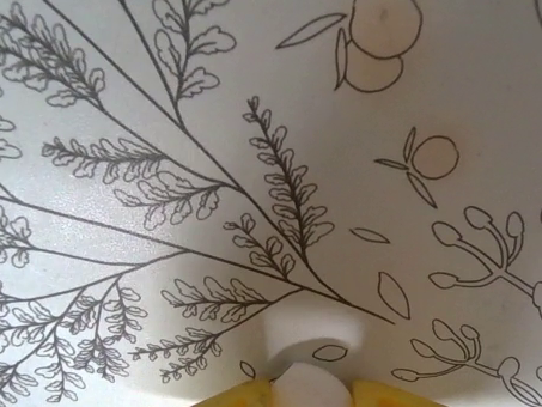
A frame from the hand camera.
Question: Give me the depth of the spot at pixel (355, 396).
Options: 8 cm | 2 cm | 4 cm
Answer: 8 cm

Question: distance from the spot at pixel (355, 396) to the spot at pixel (115, 174)?
Options: 21 cm | 3 cm | 11 cm | 5 cm
Answer: 5 cm

Question: Compute the depth of the spot at pixel (115, 174) in camera coordinates.
Options: 16 cm | 7 cm
Answer: 7 cm

Question: Estimate the distance that separates the spot at pixel (221, 34) and the spot at pixel (366, 31). Round it.
Answer: 2 cm

Question: In this picture, how far from the camera is the spot at pixel (221, 34)?
Options: 12 cm | 24 cm | 6 cm
Answer: 6 cm

Question: Could you estimate how far the spot at pixel (479, 319) is from the camera?
Options: 8 cm | 2 cm | 4 cm
Answer: 8 cm

